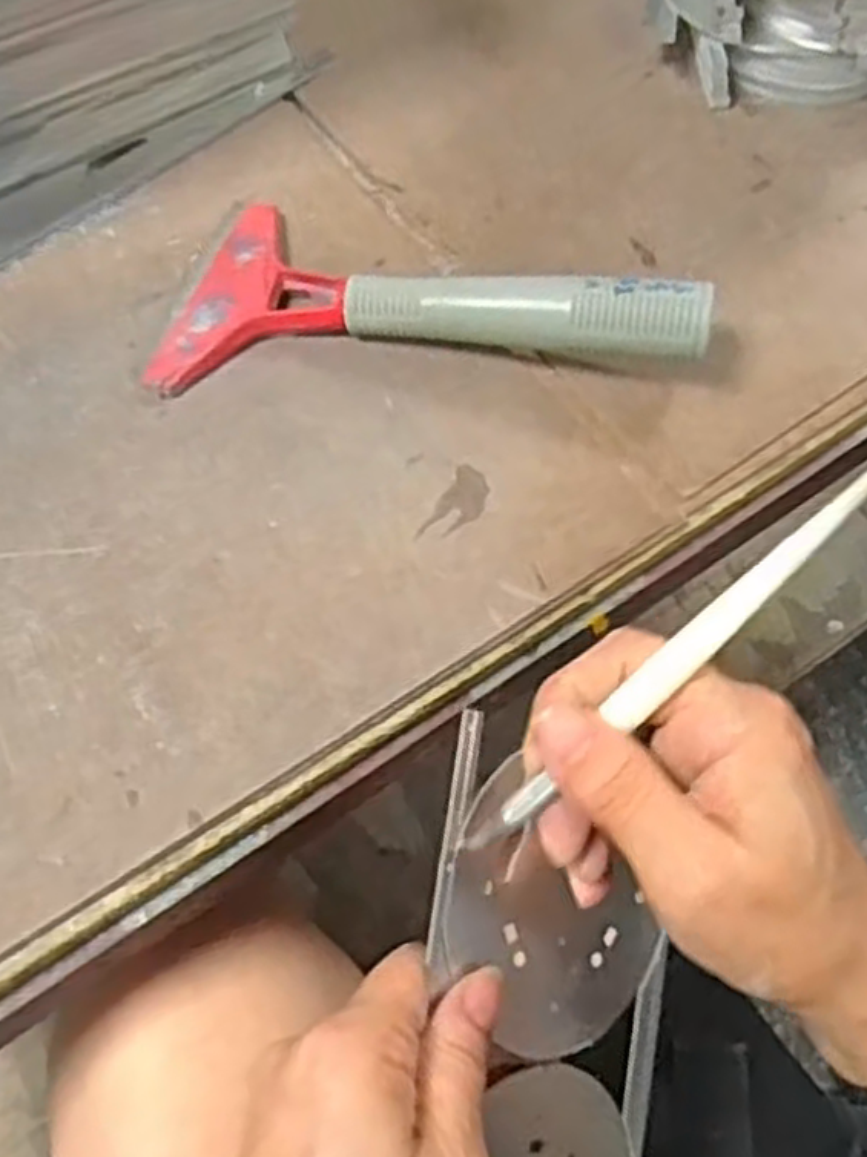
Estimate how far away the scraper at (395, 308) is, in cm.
41.4
